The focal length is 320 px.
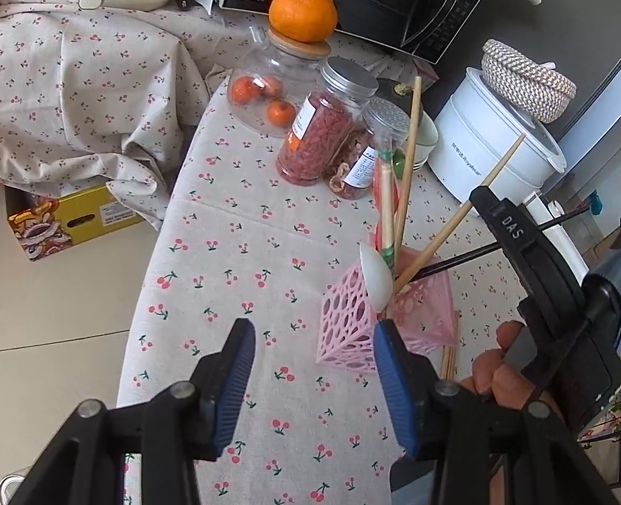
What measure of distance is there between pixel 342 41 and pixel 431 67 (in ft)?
1.102

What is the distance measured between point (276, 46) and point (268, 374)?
0.350 meters

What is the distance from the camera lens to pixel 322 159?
13.59 inches

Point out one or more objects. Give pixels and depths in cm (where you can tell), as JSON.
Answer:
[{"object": "white spoon", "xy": [377, 278]}, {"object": "pink perforated plastic utensil basket", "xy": [345, 324], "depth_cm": 23.7}, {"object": "cherry-print tablecloth", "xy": [243, 242], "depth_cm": 30.4}]

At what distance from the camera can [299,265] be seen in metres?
0.315

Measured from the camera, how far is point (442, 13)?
0.430 metres

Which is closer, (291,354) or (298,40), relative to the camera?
(291,354)

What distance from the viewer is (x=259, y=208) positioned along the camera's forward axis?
335 mm

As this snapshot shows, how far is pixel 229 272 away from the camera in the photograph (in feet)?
0.925

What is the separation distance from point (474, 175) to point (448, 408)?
0.460 meters

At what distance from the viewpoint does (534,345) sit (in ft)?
0.387

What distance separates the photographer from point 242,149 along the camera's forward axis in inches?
14.54

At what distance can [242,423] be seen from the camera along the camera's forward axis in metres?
0.218

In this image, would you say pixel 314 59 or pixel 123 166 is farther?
pixel 123 166

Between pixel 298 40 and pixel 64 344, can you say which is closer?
pixel 298 40

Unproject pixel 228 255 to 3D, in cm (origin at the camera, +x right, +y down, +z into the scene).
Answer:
(-7.5, 0.3, 29.0)

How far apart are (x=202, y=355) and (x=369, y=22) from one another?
0.535m

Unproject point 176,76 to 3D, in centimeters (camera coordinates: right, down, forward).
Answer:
(-20.7, -27.0, 41.3)
